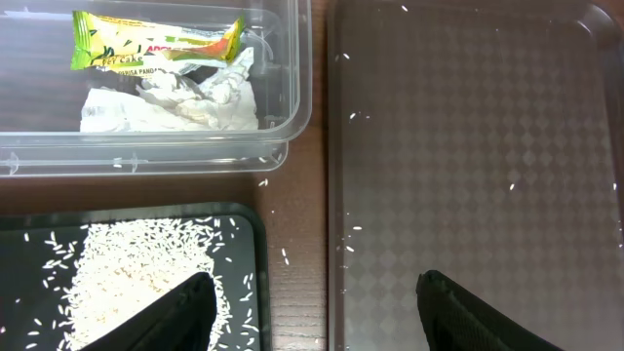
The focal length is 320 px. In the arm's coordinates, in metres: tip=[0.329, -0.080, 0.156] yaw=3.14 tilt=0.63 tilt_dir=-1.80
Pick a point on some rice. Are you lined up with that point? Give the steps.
Rice: pixel (118, 273)
Where the gripper would land if lowered straight down: (281, 248)
Gap right in the picture: about -0.121 m
Gap up in the picture: about -0.018 m
Picture right, in the arm's axes = (cos(yaw), sin(yaw)) = (cos(3.14), sin(3.14)) = (-1.000, 0.002)
Picture up, in the arm's axes = (-sin(yaw), cos(yaw)) = (-0.002, -1.000)
Move = gap right * picture right + gap up * picture up = -0.121 * (-1.000, 0.002) + (-0.018) * (-0.002, -1.000) = (0.121, 0.018) m
Goal = tip + move = (0.329, -0.080) + (0.121, 0.018) = (0.450, -0.062) m
Distance to move = sqrt(0.121^2 + 0.018^2) = 0.122 m
Lined up (within 0.02 m)? 0.122 >= 0.02, so no
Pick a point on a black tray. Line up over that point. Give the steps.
Black tray: pixel (250, 234)
Where the gripper would land if lowered straight down: (281, 248)
Gap right in the picture: about -0.025 m
Gap up in the picture: about 0.010 m
Picture right, in the arm's axes = (cos(yaw), sin(yaw)) = (cos(3.14), sin(3.14)) = (-1.000, 0.002)
Picture up, in the arm's axes = (-sin(yaw), cos(yaw)) = (-0.002, -1.000)
Move = gap right * picture right + gap up * picture up = -0.025 * (-1.000, 0.002) + 0.010 * (-0.002, -1.000) = (0.025, -0.010) m
Goal = tip + move = (0.329, -0.080) + (0.025, -0.010) = (0.354, -0.090) m
Distance to move = sqrt(0.025^2 + (-0.010)^2) = 0.027 m
Lined up already (within 0.02 m)? 0.027 >= 0.02, so no
